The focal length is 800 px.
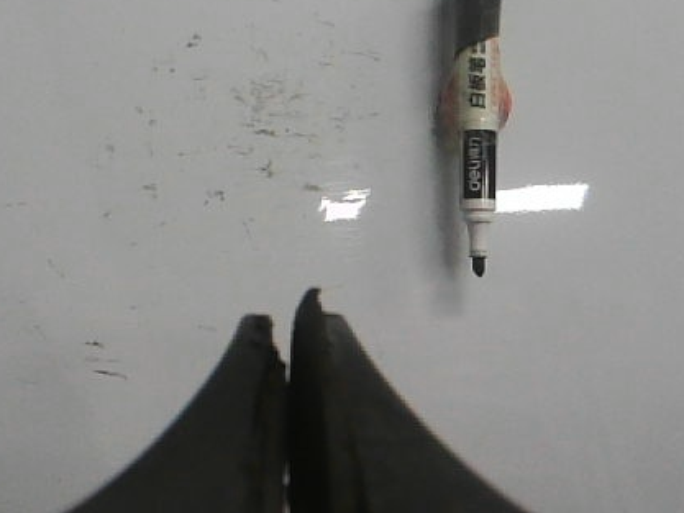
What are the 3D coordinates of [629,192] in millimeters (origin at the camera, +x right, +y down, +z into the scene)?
(125, -28, 360)

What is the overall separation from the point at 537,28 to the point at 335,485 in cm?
31.8

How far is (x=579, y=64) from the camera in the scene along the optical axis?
1.180 ft

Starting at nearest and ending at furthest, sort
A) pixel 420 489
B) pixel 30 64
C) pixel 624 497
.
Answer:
pixel 420 489
pixel 30 64
pixel 624 497

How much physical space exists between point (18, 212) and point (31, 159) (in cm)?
2.3

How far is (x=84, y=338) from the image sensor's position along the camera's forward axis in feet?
1.108

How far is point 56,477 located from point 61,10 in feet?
0.658

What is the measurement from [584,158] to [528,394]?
0.105 m

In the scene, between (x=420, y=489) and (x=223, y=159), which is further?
(x=223, y=159)

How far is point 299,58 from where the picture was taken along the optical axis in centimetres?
34.5

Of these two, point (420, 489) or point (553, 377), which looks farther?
point (553, 377)

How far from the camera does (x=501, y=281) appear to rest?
356 mm

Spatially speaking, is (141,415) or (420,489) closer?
(420,489)

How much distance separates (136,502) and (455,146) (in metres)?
0.284

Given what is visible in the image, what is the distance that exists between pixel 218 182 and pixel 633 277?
0.184 m

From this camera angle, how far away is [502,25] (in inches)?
14.06

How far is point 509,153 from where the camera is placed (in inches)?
14.07

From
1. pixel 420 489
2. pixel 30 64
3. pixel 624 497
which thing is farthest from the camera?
pixel 624 497

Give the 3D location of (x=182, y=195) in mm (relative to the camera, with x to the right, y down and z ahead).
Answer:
(-68, -26, 339)

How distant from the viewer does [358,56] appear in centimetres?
34.7

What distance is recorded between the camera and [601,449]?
0.356m

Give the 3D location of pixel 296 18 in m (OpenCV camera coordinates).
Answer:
(-0.020, -0.104, 0.345)

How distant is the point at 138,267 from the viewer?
1.108 ft
